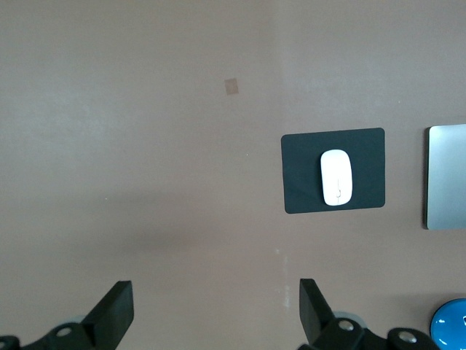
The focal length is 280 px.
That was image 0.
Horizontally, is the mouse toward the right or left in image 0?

Right

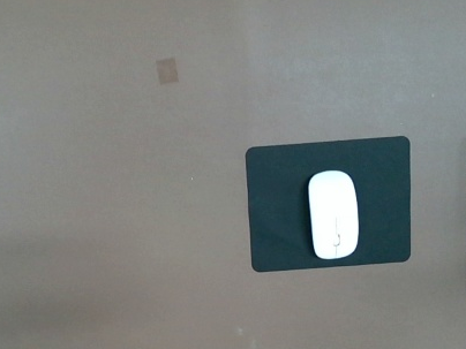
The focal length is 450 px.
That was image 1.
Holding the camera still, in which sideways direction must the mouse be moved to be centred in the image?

Left

